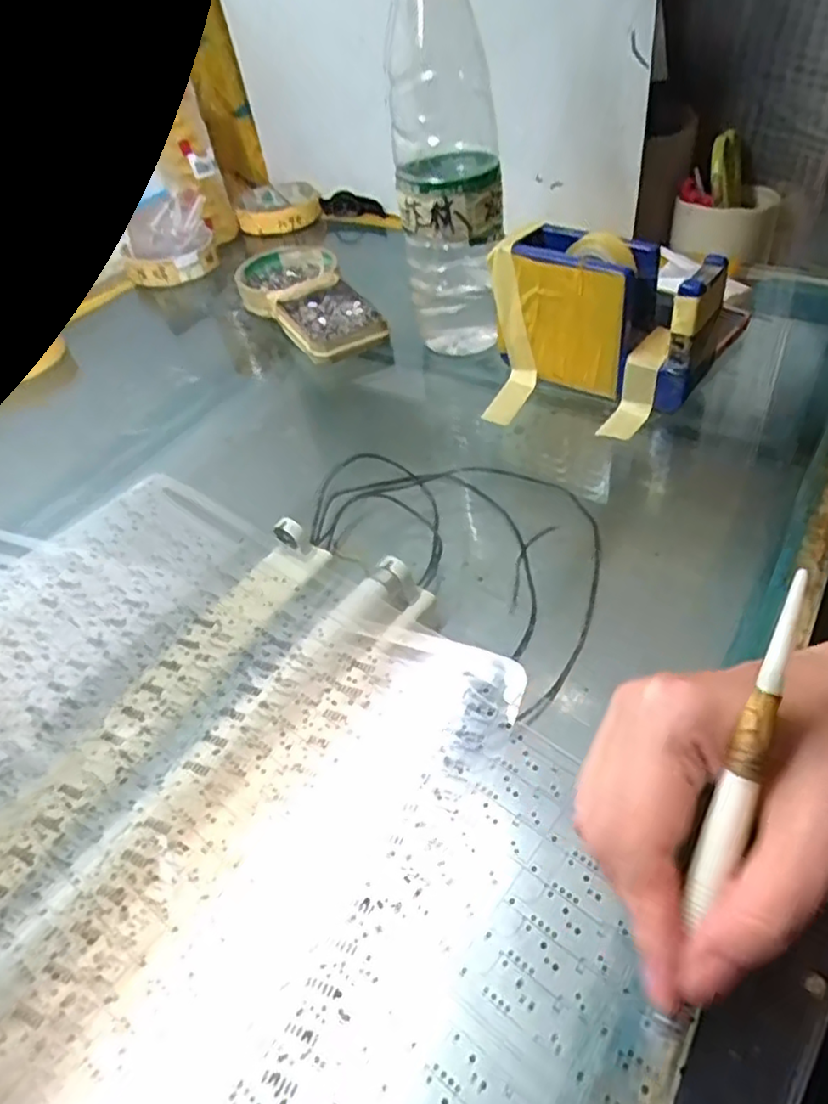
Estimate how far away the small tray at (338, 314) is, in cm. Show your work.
Edge pixels: (289, 339), (375, 308)
True size ≈ 6.9 cm
Apparent size = √((375 − 289)² + (339 − 308)²) = 91 px
Focal length ≈ 670 px
Distance from the camera = focal length × true size / apparent size = 670 × 6.9 / 91 = 50.8 cm
